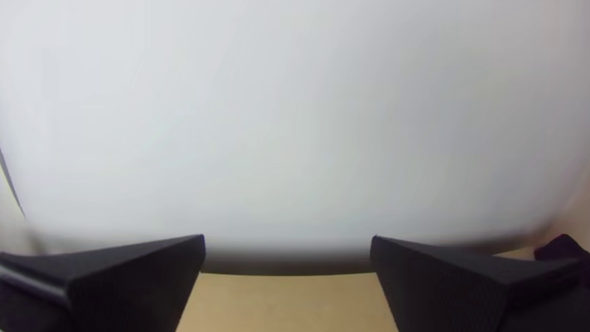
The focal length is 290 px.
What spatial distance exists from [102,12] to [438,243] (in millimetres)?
896

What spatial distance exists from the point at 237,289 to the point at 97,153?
1.193 ft

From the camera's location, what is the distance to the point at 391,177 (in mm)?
543

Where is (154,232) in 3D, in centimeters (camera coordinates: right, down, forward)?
(-31.0, 14.7, 56.7)

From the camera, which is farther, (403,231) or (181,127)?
(403,231)

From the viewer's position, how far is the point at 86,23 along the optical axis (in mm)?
322

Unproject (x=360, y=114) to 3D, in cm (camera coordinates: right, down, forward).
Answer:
(10.9, -8.5, 46.4)

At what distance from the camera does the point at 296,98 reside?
439 mm

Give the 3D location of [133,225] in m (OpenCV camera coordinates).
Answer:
(-0.355, 0.130, 0.551)

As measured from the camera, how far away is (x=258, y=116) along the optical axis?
451mm

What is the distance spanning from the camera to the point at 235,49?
38.7 centimetres

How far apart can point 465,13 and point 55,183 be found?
881 millimetres

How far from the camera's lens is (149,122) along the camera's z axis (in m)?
0.433

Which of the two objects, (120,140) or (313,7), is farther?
(120,140)

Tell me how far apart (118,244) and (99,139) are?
28.9cm

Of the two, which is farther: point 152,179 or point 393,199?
point 393,199

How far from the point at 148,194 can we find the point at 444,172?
2.002 ft

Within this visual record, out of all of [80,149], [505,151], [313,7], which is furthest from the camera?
[505,151]

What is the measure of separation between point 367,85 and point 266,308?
398 millimetres

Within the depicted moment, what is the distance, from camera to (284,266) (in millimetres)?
664

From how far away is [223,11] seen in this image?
13.94 inches

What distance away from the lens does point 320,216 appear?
0.580m

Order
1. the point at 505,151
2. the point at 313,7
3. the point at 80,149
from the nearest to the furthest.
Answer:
the point at 313,7, the point at 80,149, the point at 505,151
